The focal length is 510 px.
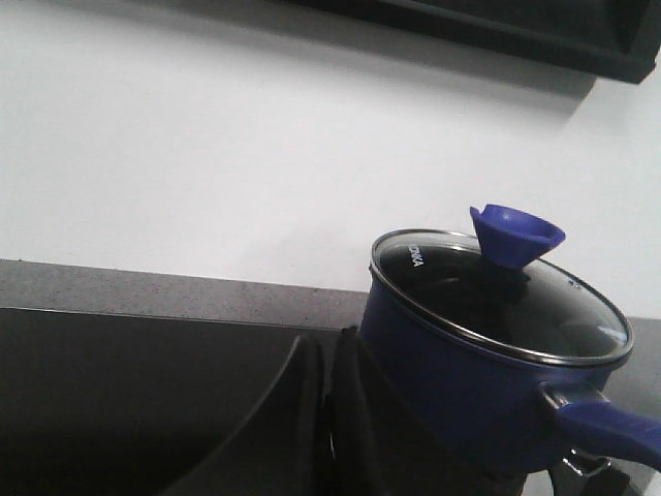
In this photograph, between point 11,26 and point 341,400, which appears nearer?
point 341,400

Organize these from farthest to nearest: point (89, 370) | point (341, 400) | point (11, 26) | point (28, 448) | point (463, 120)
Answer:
point (463, 120) → point (11, 26) → point (89, 370) → point (28, 448) → point (341, 400)

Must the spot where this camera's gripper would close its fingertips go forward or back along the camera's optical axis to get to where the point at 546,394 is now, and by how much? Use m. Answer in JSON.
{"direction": "forward", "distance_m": 0.148}

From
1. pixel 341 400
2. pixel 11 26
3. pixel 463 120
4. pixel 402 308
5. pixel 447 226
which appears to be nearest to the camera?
pixel 341 400

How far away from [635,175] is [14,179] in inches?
27.35

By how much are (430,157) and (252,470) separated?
537 millimetres

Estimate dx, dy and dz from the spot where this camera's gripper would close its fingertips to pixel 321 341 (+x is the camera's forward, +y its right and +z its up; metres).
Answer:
(0.392, -0.009, -0.081)

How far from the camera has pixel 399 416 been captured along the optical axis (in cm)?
8.0

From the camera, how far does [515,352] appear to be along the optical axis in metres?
0.262

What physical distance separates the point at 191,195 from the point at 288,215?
4.21 inches

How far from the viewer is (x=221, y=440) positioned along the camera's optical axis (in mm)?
370

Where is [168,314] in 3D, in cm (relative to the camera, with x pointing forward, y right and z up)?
(50.1, -15.9, -8.5)

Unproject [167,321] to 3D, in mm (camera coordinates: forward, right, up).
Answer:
(490, -156, -90)

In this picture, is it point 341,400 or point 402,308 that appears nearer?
point 341,400

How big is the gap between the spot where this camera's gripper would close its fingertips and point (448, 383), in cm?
19.0

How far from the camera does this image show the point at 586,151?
60.8 cm

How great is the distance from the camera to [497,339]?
0.876ft

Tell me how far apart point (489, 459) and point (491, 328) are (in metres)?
0.080

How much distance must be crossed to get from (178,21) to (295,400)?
0.467 meters

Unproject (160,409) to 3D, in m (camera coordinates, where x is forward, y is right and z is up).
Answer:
(0.387, -0.129, -0.137)

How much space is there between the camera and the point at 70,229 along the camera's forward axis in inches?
20.96

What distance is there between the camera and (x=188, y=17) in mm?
473

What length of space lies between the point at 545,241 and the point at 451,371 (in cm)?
9.4

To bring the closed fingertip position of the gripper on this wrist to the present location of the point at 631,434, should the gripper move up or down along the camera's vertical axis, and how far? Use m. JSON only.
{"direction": "down", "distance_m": 0.055}

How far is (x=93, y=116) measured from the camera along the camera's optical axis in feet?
1.609

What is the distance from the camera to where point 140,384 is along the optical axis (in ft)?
1.337

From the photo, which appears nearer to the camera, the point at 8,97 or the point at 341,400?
the point at 341,400
